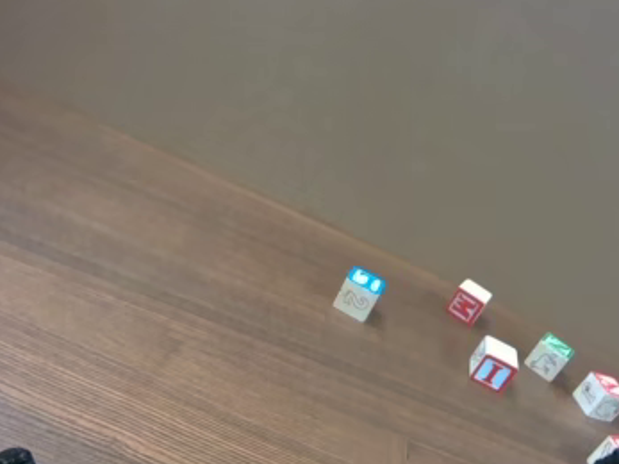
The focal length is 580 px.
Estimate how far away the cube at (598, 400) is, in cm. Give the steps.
Physical span: about 3.9 cm
Opposite edges: (586, 415), (615, 381)
Apparent span = sqrt((615 - 586)^2 + (415 - 381)^2) = 45 px
Distance = focal length * physical span / apparent span = 580 * 3.9 / 45 = 50.3 cm
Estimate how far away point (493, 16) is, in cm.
51.9
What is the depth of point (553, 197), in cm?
58.5
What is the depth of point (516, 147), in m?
0.568
